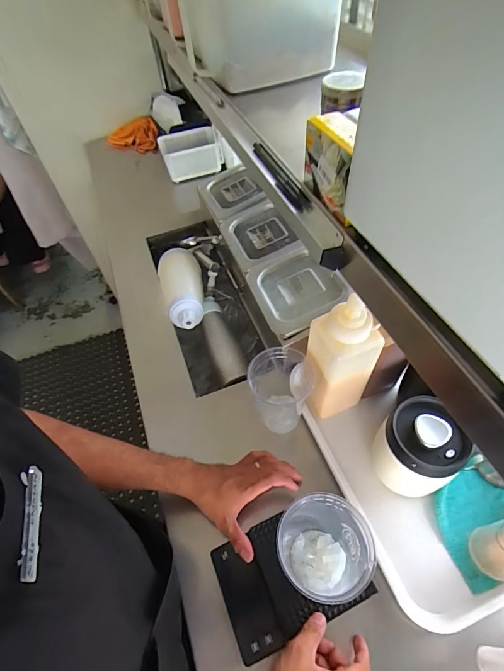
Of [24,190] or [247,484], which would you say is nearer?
[247,484]

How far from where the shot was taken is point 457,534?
0.489 meters

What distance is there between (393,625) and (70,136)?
142.6 centimetres

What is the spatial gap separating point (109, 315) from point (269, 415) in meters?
1.362

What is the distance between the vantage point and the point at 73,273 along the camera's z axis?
1849 mm

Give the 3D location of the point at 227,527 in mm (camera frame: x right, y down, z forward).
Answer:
(-33, 259, 485)

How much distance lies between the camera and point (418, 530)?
497 mm

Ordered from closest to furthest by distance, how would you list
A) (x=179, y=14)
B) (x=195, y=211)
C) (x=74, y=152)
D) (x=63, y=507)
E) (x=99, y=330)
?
(x=63, y=507) < (x=179, y=14) < (x=195, y=211) < (x=74, y=152) < (x=99, y=330)

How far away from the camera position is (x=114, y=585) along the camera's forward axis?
0.347m

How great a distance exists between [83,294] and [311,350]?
1580 millimetres

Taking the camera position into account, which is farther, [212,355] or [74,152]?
[74,152]

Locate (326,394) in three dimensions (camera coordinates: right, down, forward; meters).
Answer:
(0.111, 0.089, 0.543)

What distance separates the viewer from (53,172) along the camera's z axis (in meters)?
1.189

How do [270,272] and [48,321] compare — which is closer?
[270,272]

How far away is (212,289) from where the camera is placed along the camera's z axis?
2.651ft

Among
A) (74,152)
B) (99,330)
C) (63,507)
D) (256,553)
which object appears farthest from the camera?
(99,330)

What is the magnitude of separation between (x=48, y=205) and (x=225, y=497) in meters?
1.237

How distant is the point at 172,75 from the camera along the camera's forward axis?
1.035 meters

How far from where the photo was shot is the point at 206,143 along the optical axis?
0.942 m

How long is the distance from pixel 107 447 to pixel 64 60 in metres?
1.077

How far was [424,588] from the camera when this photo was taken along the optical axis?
0.460 m

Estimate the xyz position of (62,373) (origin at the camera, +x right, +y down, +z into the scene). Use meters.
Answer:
(-0.828, 0.166, 1.576)

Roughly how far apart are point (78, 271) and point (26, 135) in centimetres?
81.4
